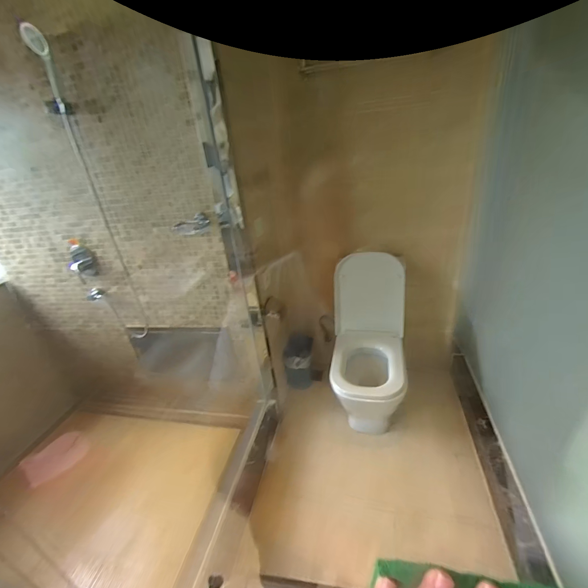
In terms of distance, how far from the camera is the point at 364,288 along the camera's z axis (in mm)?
1582

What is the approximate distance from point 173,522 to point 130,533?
0.18m

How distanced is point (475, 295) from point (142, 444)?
1826 mm

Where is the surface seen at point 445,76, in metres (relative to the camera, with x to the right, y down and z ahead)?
(0.662, -0.952, 1.352)

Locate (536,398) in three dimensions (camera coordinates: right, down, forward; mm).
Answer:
(808, 347, 1031)

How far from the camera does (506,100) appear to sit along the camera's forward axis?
4.122 feet

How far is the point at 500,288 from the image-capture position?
1.42m

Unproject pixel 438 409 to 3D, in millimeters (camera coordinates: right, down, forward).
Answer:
(739, 593, 1585)

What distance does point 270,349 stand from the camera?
150.4 centimetres

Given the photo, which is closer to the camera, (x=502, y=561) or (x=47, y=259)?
(x=502, y=561)

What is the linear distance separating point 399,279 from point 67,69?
1.61 metres

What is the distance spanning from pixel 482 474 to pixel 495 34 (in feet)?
5.62

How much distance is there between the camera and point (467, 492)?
1.19m

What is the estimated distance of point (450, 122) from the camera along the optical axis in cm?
142.9

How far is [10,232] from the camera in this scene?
4.852 ft

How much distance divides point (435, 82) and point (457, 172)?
40.7 centimetres

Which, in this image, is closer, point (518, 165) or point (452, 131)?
point (518, 165)

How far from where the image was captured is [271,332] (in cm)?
148.6

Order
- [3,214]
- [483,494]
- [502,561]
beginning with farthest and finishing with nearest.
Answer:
[3,214]
[483,494]
[502,561]

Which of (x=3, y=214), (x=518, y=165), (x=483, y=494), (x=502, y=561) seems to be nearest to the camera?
(x=502, y=561)

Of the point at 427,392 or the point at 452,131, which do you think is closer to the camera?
the point at 452,131

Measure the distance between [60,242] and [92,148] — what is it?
0.48 metres

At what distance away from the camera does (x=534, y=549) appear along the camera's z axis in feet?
3.25
